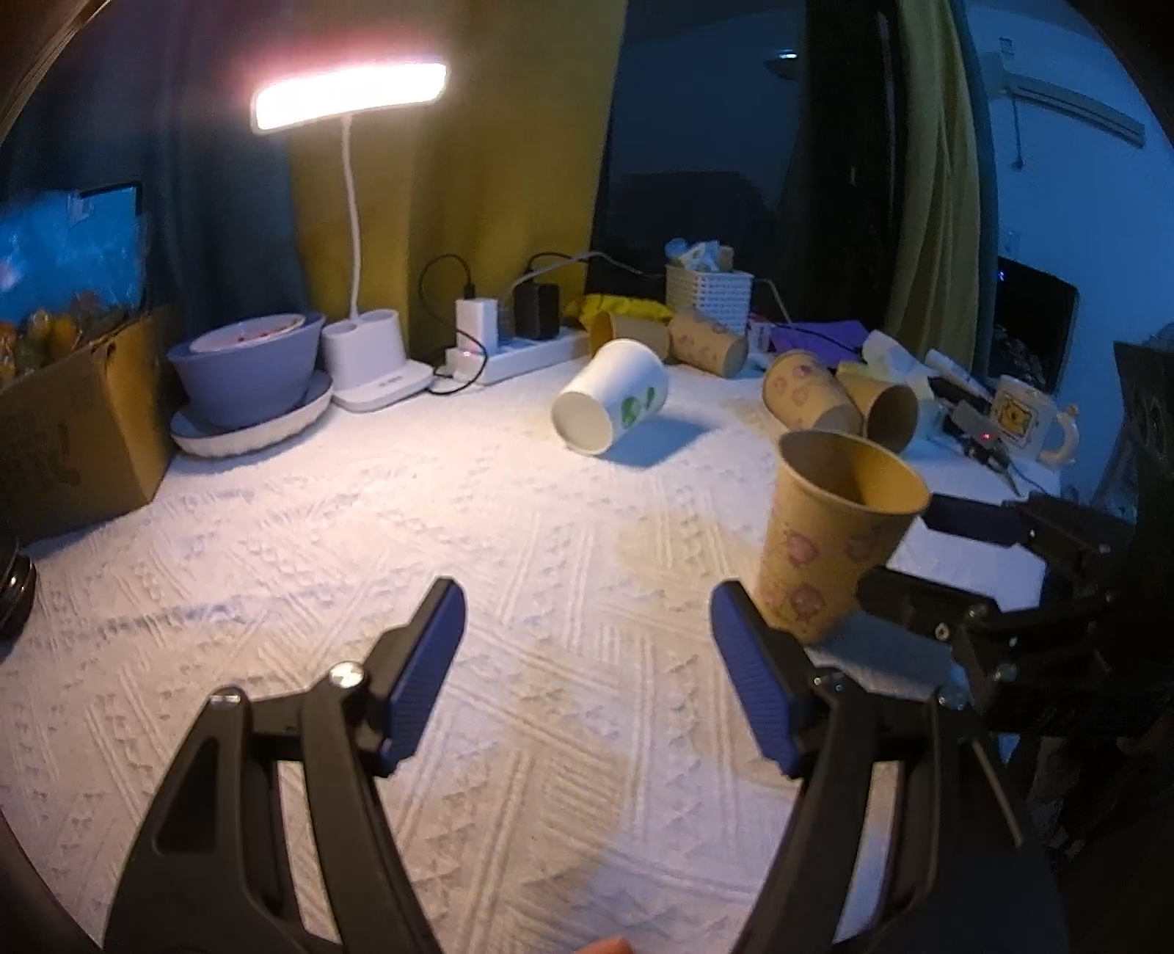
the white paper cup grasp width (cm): 5.6
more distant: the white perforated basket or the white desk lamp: white perforated basket
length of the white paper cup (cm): 10.1
